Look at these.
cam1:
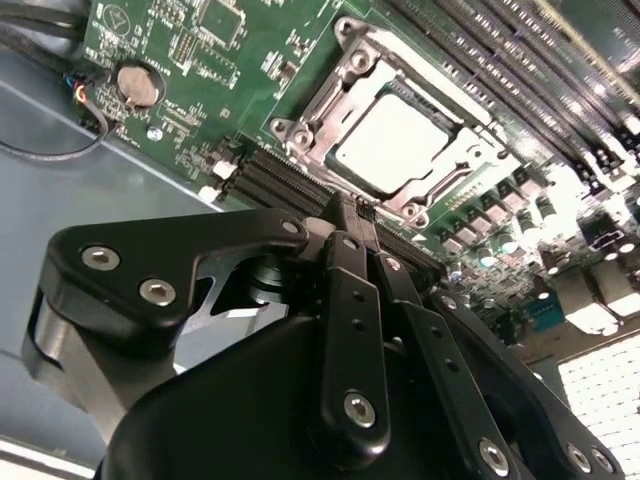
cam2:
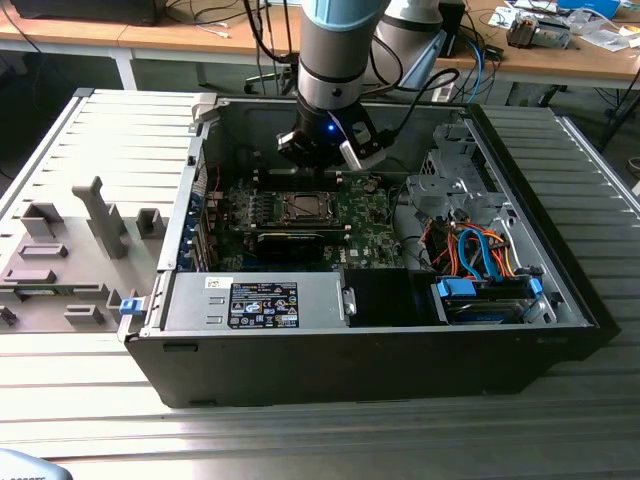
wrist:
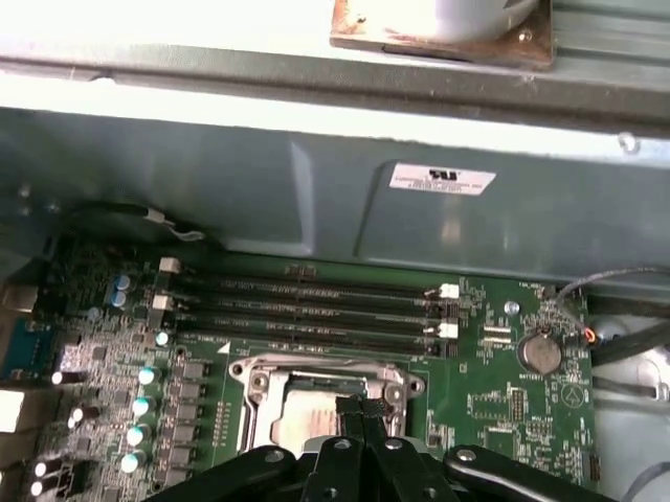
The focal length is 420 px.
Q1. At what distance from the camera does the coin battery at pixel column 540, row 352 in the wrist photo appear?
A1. approximately 8.6 inches

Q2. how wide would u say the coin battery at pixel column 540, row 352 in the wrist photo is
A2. approximately 0.9 inches

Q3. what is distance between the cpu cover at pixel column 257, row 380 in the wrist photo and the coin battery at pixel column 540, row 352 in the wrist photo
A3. approximately 5.9 inches

